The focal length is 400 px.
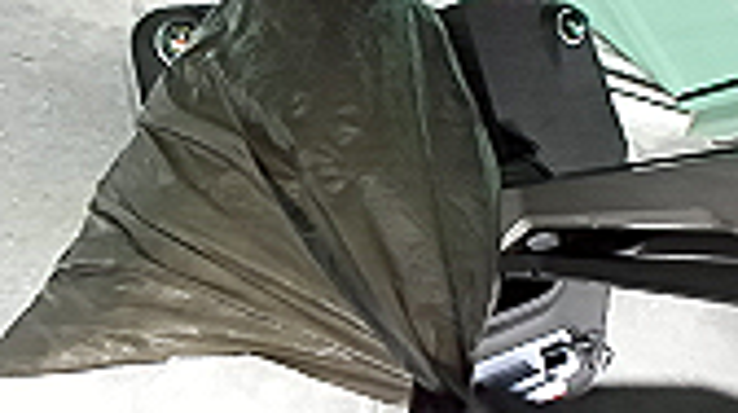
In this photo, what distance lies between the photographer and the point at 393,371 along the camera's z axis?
149 mm

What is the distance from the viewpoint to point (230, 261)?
0.157 metres

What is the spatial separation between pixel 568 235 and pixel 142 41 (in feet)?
1.465

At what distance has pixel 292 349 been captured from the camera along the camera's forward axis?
157 mm

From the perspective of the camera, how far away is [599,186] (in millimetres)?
240

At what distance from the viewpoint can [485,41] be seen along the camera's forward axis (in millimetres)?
558

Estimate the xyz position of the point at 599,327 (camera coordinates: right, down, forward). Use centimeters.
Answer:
(31.5, 16.5, 54.1)

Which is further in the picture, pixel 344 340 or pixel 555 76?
pixel 555 76

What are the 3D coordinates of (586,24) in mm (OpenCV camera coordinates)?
(326, -273, 595)

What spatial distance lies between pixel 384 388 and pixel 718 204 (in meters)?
0.175

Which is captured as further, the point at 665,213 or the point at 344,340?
the point at 665,213

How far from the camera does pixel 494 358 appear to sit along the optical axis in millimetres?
484

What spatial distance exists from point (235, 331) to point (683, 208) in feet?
0.723

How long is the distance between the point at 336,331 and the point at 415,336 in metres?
0.036

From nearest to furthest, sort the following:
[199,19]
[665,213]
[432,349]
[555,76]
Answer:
[432,349] → [665,213] → [199,19] → [555,76]

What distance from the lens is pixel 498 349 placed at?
1.585 ft

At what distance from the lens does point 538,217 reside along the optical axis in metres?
0.286
